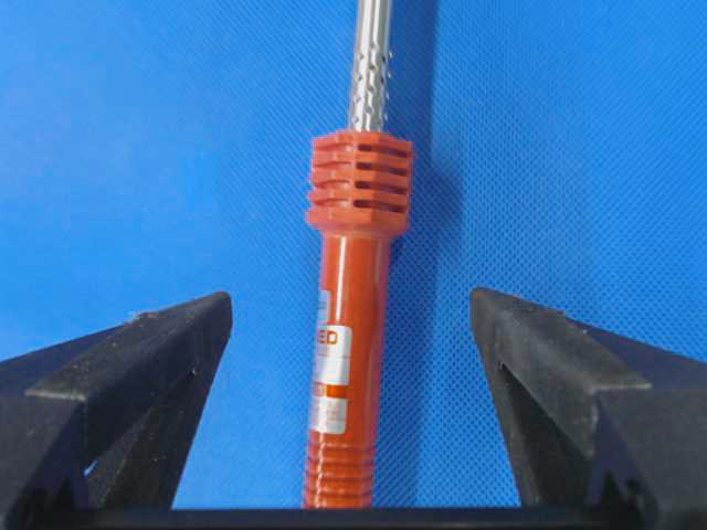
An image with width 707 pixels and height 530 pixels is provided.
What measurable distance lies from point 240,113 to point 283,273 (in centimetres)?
4.6

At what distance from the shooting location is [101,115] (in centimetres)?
20.5

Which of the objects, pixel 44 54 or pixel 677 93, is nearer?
pixel 677 93

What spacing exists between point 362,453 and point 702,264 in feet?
0.294

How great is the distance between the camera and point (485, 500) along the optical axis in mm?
172

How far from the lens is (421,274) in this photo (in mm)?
179

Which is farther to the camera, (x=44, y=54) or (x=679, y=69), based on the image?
(x=44, y=54)

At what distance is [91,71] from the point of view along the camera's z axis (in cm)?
20.7

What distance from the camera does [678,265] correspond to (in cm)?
16.7

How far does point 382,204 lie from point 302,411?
6.0 centimetres

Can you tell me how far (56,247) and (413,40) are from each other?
0.375 ft

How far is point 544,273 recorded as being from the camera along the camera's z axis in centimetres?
17.3

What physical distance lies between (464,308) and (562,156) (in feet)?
0.145

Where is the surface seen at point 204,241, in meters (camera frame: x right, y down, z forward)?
(-0.039, -0.009, 0.195)

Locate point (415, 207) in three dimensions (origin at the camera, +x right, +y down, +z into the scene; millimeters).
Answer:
(17, -17, 180)

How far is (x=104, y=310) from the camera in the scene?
0.655 feet

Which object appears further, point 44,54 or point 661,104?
point 44,54

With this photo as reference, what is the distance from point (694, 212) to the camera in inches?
6.61

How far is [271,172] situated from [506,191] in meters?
0.062

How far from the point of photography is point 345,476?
0.157 meters

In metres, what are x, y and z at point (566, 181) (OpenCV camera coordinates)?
(0.053, -0.023, 0.174)
